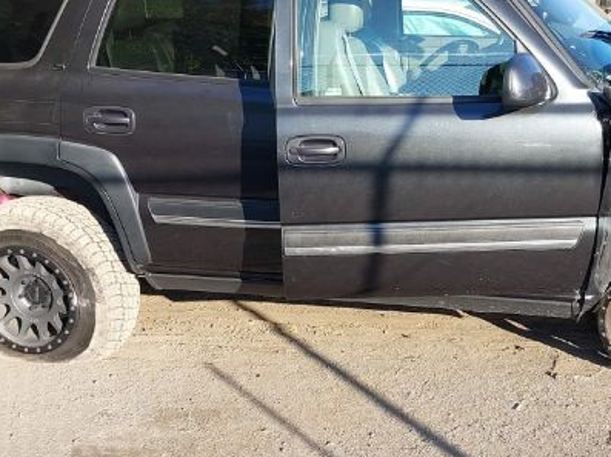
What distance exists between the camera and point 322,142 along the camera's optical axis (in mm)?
4158

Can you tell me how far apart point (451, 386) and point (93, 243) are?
1.78 meters

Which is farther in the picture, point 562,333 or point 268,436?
point 562,333

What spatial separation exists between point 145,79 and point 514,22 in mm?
1657

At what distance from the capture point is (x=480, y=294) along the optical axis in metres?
4.37

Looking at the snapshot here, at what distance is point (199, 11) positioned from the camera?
14.9ft

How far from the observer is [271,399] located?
4529mm

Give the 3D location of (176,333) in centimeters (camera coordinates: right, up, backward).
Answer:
(-67, -55, -540)

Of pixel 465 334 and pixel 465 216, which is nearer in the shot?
pixel 465 216

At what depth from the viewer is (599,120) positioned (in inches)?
157

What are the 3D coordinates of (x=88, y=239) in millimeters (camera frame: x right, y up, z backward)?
(-999, -47, -4765)

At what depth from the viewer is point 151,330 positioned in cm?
544

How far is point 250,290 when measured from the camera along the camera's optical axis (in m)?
4.70

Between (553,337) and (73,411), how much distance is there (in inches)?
90.6

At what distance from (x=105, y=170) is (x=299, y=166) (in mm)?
981

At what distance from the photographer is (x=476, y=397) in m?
4.38

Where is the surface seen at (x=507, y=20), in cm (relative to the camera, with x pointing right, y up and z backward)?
(84, 86, -409)

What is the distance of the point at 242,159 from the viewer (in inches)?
174

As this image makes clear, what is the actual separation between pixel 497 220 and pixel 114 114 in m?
1.77

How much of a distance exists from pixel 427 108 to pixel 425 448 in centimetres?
137
